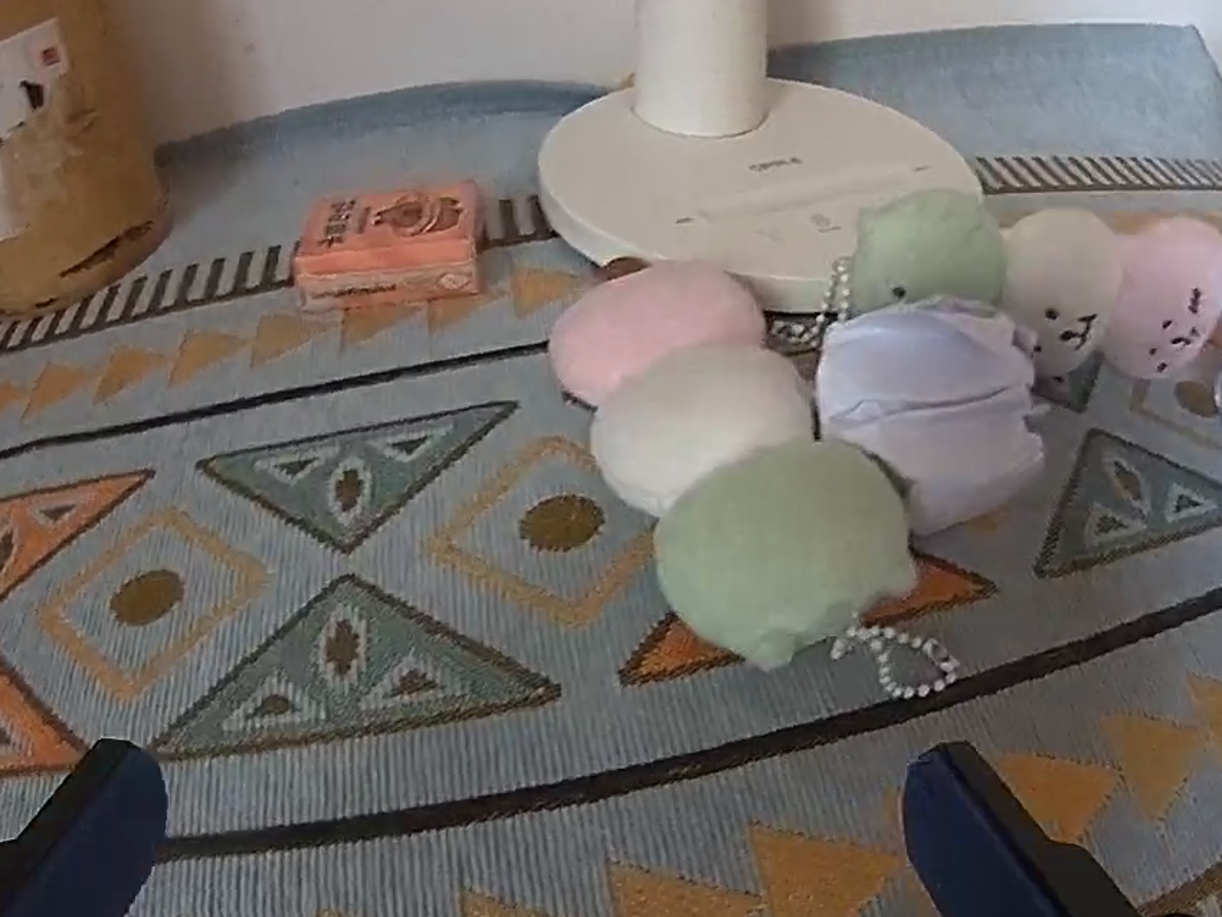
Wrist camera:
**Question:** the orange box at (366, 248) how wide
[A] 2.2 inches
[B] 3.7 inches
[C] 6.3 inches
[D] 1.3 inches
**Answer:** [A] 2.2 inches

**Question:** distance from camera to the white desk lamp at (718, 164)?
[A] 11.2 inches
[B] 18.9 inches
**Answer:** [A] 11.2 inches

